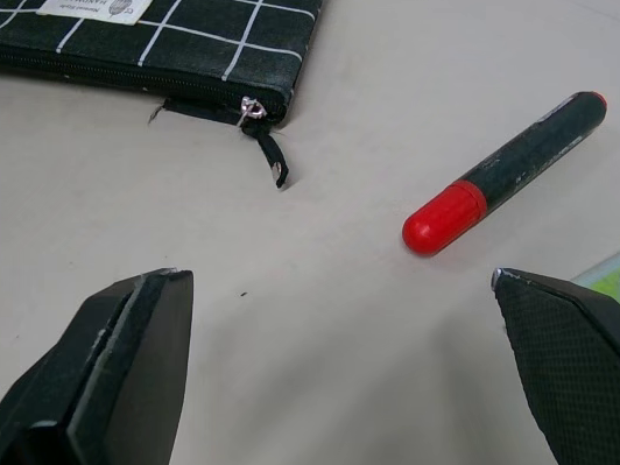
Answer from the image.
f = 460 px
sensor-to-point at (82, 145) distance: 8 inches
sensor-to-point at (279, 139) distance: 8 inches
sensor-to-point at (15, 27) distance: 8 inches
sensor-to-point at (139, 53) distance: 8 inches
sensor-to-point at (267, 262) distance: 7 inches
